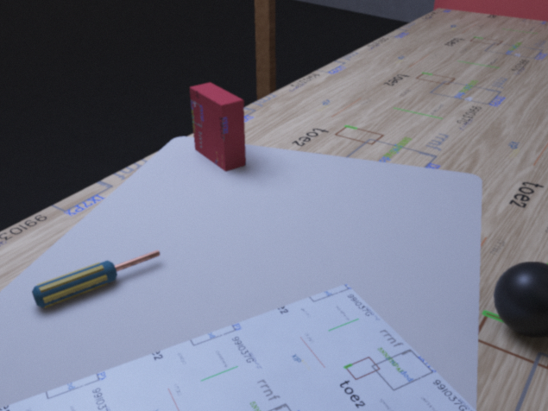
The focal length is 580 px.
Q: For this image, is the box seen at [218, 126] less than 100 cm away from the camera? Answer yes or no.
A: yes
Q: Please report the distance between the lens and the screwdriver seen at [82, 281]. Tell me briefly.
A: 48.0 cm or so.
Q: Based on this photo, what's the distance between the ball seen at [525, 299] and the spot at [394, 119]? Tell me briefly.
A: Roughly 44.1 cm.
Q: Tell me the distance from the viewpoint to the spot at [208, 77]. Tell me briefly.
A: About 287.5 cm from the camera.
